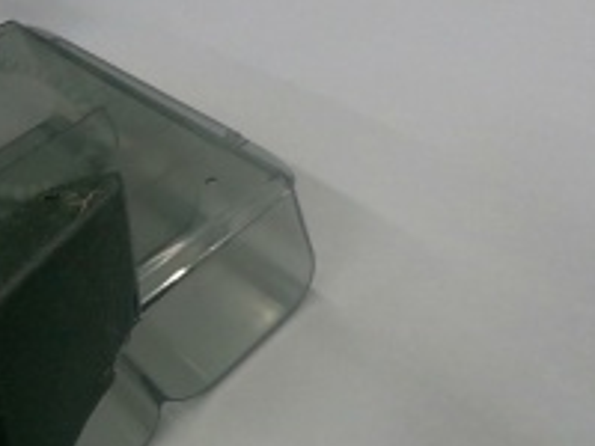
How far off is the surface at (40,102) from whoever took this picture?
[a] 30.2 cm
[b] 47.0 cm
a
Seen from the camera, which is farther off, the surface at (301,159) or the surface at (578,343)?
[a] the surface at (578,343)
[b] the surface at (301,159)
b
Nearer to camera: the surface at (37,361), or the surface at (519,236)?
[a] the surface at (519,236)
[b] the surface at (37,361)
b
